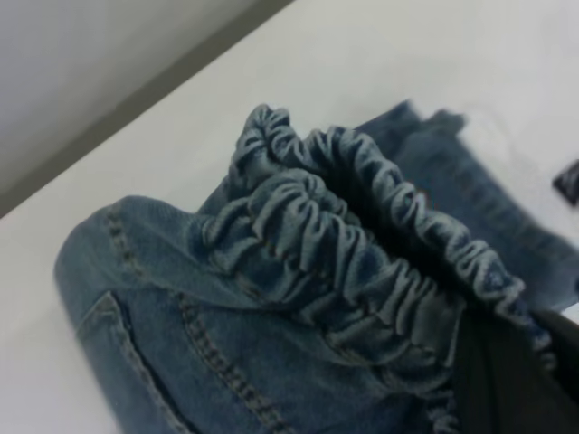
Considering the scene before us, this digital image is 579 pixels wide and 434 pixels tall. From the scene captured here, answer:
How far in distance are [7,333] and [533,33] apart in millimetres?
538

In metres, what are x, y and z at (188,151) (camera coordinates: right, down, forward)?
(-0.091, -0.061, 0.469)

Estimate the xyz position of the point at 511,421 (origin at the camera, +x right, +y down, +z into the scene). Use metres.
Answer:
(0.032, 0.030, 0.084)

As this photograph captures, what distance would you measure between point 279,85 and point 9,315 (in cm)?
29.0

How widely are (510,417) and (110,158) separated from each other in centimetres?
42.6

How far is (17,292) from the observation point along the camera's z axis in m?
0.414

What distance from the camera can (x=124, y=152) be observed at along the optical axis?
1.519ft

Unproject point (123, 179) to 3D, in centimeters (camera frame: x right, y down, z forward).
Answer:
(-14.0, -3.6, 45.3)

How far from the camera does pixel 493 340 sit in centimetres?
11.0

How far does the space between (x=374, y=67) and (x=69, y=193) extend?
0.294 m

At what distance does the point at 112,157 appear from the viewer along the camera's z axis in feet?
1.509

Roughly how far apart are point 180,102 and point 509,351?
1.399 feet

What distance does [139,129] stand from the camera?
472mm

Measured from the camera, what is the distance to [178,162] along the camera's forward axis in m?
0.464

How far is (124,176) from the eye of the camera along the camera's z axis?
454 mm

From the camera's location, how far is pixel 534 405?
0.089 meters

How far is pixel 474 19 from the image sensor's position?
0.556 meters

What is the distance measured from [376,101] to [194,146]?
0.171 m
